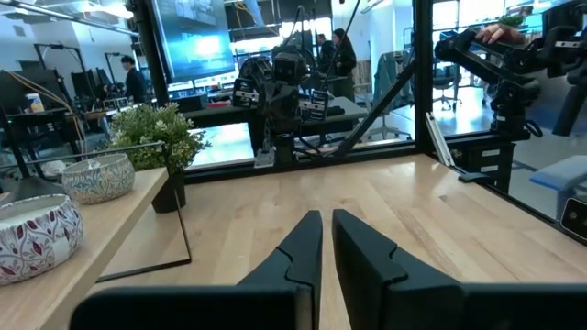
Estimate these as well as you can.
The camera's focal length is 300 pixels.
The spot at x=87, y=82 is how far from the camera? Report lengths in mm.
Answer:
It's 4670mm away.
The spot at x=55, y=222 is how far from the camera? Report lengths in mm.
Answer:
It's 182mm away.
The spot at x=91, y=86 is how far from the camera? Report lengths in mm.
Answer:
It's 4705mm away.
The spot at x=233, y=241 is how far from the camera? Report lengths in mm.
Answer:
It's 478mm away.
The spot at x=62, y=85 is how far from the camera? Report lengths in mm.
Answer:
It's 4436mm away.
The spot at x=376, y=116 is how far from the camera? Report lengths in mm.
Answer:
It's 745mm away.
